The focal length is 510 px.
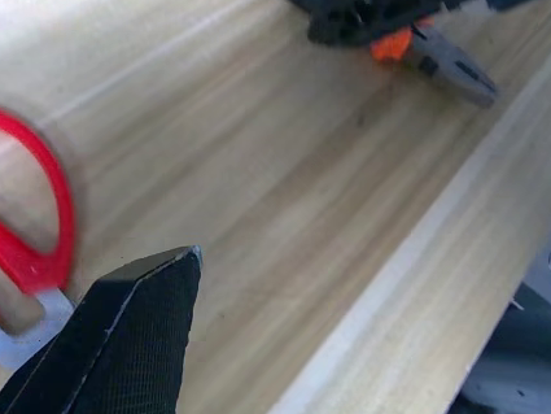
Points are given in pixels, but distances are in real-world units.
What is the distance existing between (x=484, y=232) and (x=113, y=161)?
0.589 ft

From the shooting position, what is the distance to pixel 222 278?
21.6cm

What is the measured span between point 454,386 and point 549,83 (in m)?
0.204

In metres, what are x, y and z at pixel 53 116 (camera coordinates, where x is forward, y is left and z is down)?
(0.228, 0.093, -0.039)

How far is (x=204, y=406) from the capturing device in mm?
196

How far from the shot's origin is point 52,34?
0.245 metres

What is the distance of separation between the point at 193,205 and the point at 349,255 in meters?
0.072

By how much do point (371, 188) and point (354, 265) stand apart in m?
0.041

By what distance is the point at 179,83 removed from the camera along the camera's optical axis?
25.0 centimetres

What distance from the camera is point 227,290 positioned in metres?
0.215

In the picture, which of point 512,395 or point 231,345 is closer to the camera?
point 231,345

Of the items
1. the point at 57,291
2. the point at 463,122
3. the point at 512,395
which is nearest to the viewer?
the point at 57,291

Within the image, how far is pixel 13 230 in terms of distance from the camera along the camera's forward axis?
0.203m

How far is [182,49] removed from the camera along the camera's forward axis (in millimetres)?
259

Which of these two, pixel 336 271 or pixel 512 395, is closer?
pixel 336 271

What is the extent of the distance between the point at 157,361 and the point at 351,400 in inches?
5.68

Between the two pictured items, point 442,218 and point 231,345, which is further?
point 442,218

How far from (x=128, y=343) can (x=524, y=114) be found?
28.6 cm

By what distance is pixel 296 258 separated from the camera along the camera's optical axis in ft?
0.742

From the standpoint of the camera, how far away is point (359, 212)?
0.242m

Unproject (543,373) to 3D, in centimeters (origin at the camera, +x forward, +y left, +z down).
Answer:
(36.0, -20.1, 12.5)

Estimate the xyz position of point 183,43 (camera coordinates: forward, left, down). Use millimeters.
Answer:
(261, 45, -81)

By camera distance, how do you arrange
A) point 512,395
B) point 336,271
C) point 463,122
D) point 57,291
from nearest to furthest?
point 57,291 → point 336,271 → point 463,122 → point 512,395
